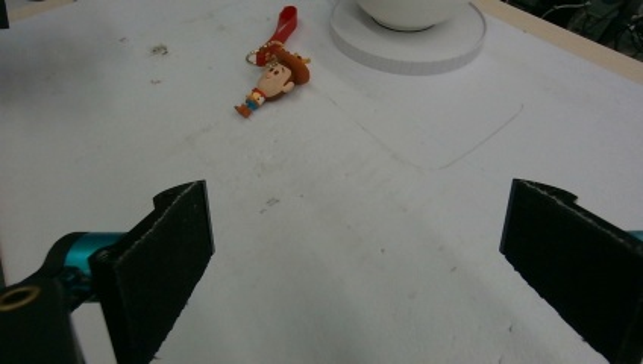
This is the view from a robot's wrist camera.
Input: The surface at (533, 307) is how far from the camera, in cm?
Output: Depth: 18.9 centimetres.
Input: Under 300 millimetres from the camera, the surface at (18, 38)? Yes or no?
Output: no
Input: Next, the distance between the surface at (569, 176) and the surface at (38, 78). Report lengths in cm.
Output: Just about 48.7 centimetres.
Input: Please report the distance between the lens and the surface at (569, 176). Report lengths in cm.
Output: I'd say 24.4 centimetres.
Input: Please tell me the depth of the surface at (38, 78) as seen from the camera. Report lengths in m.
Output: 0.329 metres.
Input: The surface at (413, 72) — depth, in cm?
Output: The surface at (413, 72) sits about 31.5 centimetres away.
